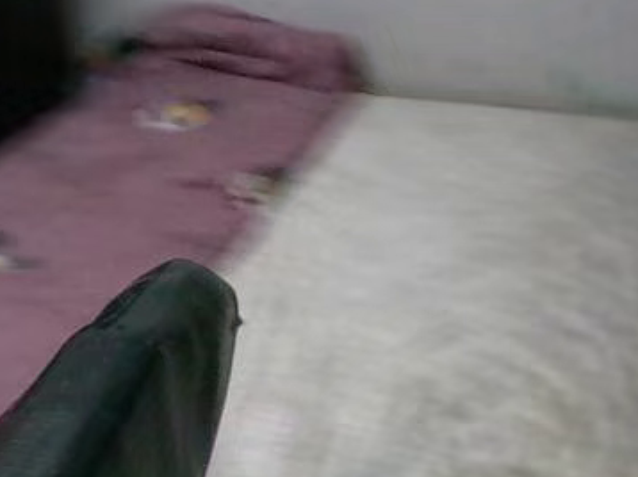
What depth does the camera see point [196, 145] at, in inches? Roughly 45.1 inches
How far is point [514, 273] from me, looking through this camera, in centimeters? Roughly 85.8 centimeters
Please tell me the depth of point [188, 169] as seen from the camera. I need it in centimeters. Roughly 107.2 centimeters
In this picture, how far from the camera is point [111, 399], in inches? Roughly 2.7 inches
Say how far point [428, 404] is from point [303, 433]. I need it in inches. Roughly 4.7 inches
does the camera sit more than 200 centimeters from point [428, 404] No
